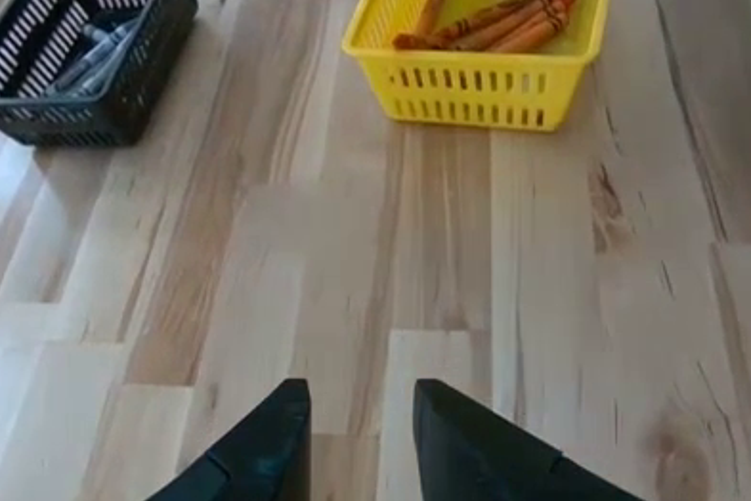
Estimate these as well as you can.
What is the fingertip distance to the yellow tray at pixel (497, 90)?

22.5 centimeters

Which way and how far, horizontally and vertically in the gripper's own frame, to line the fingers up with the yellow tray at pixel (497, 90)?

right 7.5 centimeters / up 5.0 centimeters

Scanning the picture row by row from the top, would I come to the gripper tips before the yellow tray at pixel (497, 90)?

no

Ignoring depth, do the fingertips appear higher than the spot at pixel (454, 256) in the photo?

no

